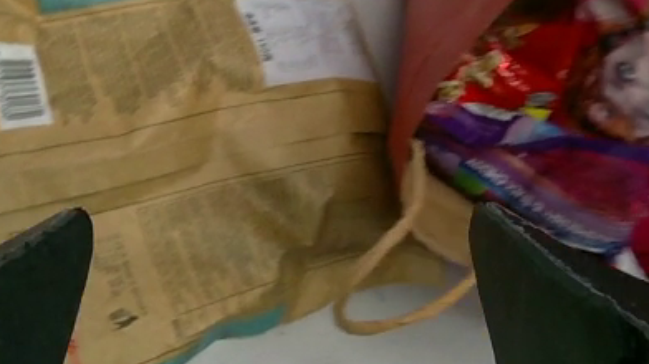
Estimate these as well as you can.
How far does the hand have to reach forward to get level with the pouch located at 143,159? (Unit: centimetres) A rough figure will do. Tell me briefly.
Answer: Around 11 centimetres forward.
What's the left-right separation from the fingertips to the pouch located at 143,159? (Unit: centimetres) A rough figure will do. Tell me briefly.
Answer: Approximately 7 centimetres to the left.
